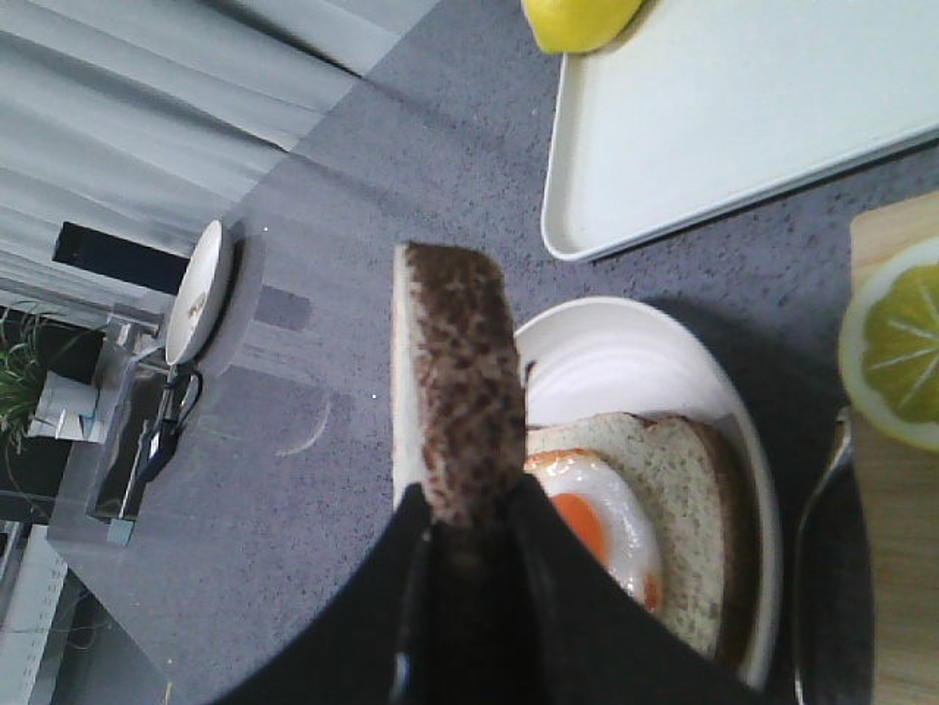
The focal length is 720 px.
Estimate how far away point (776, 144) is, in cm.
27.9
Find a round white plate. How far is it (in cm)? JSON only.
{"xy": [203, 287], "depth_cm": 102.5}
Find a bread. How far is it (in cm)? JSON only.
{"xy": [677, 463], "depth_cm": 24.4}
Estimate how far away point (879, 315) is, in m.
0.208
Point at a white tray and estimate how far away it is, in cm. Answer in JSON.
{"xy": [722, 103], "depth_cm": 31.1}
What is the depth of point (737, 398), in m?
0.224
